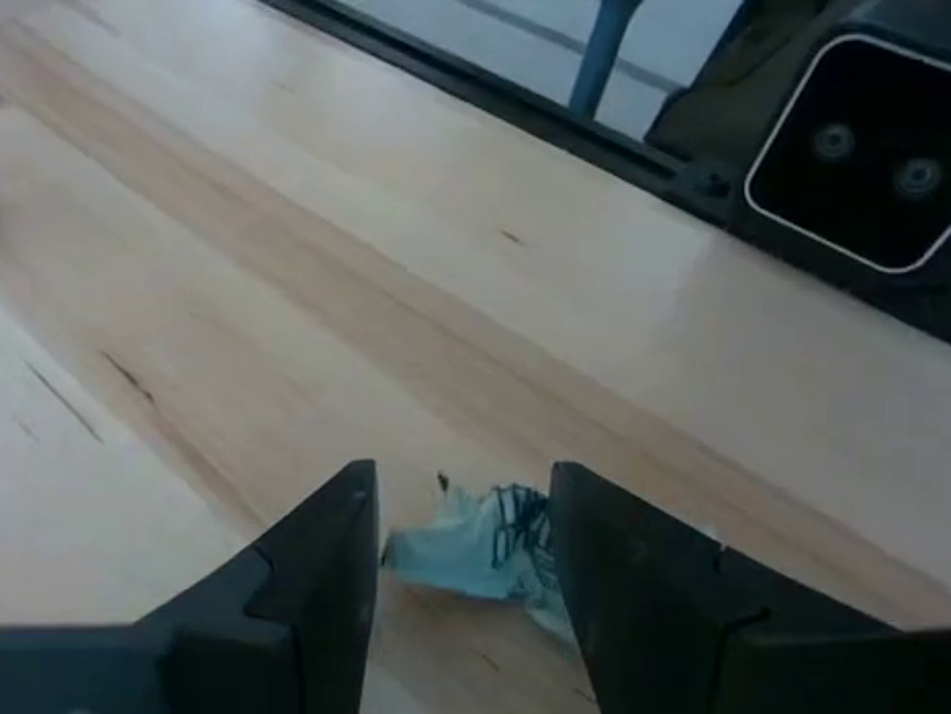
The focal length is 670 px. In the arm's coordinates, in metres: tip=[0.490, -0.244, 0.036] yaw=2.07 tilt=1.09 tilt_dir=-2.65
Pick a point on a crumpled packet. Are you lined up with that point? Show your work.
Crumpled packet: at (473, 549)
Spot straight below the gripper: (467, 489)
Gap right in the image ≈ 0.000 m
Gap up in the image ≈ -0.010 m
Image right, in the arm's axes = (cos(yaw), sin(yaw)) = (cos(2.07), sin(2.07)) = (-0.479, 0.878)
Image up, in the arm's axes = (-sin(yaw), cos(yaw)) = (-0.878, -0.479)
Move = gap right · image right + gap up · image up = 0.000 · (-0.479, 0.878) + (-0.010) · (-0.878, -0.479) = (0.009, 0.005) m
New position = tip + move = (0.490, -0.244) + (0.009, 0.005) = (0.499, -0.239) m
Distance to move = √(0.009² + 0.005²) = 0.010 m
Lined up (within 0.02 m)? 0.010 < 0.02, so yes
